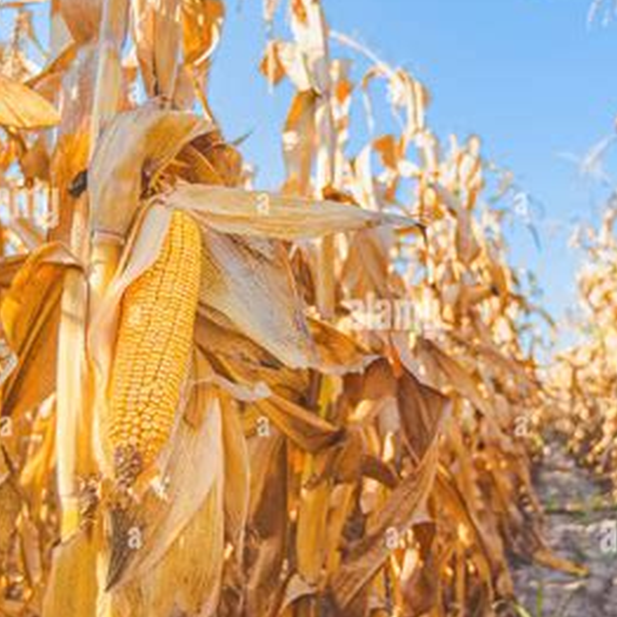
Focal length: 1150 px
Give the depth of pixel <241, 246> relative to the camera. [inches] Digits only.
33.2

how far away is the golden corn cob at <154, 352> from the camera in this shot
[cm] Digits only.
75.6

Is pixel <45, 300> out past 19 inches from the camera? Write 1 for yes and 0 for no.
1

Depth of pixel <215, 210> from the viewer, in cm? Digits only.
80.7

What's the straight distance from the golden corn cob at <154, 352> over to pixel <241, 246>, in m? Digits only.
0.125

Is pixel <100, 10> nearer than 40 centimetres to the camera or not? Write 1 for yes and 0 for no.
0

